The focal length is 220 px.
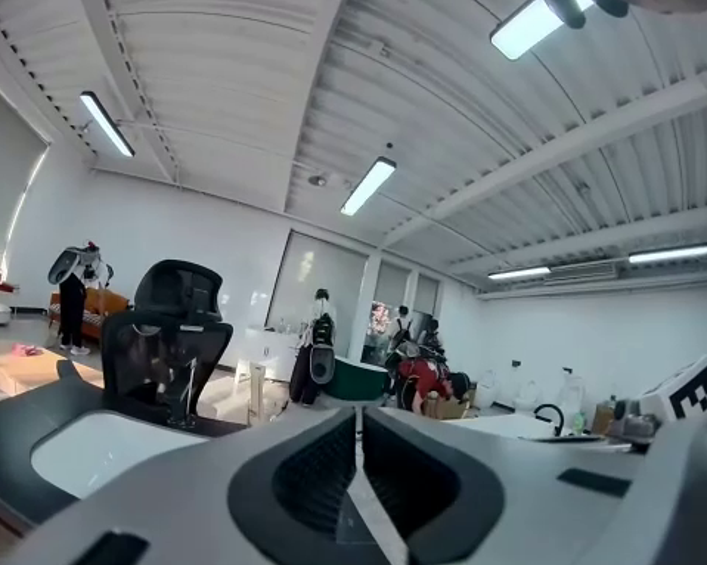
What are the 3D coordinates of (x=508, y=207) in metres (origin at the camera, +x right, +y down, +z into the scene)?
(1.921, -0.975, 2.391)

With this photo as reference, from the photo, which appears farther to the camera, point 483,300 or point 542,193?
point 483,300

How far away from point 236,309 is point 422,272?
3.640 m

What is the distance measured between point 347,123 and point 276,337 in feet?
9.023

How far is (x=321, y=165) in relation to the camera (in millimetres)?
2558

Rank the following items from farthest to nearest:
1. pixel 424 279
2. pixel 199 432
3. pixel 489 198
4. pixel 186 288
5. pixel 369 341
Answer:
pixel 424 279
pixel 369 341
pixel 489 198
pixel 186 288
pixel 199 432

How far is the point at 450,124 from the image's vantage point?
5.293ft

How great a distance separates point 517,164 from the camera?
5.523 feet

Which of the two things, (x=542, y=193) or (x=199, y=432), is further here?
(x=542, y=193)

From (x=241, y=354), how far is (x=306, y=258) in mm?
1933

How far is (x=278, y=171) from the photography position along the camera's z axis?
9.122 ft

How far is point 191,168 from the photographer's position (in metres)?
2.887

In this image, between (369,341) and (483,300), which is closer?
(369,341)

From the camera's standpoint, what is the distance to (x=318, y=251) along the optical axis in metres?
4.019

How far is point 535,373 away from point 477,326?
1697mm

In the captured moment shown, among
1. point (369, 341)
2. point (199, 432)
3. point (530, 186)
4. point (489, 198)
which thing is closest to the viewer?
point (199, 432)

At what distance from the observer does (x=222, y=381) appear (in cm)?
261.6

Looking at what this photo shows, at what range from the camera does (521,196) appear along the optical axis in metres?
2.136

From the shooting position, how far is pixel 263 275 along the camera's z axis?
3.513 m

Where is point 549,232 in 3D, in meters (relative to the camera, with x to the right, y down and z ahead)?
(2.749, -0.762, 2.498)

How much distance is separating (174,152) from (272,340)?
10.182ft

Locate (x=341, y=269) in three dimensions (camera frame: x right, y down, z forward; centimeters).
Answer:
(-22.1, -25.0, 414.6)

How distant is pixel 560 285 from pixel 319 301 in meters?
4.239
